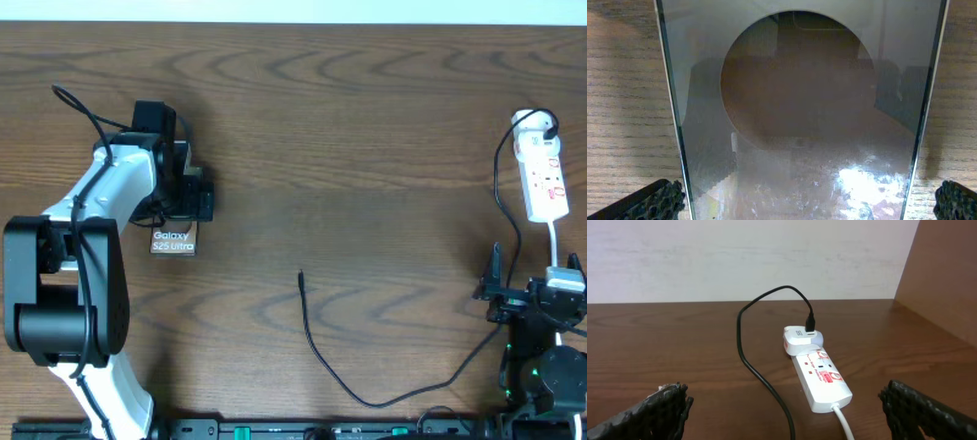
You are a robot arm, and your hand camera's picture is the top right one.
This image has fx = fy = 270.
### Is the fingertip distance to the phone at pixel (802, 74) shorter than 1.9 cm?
nope

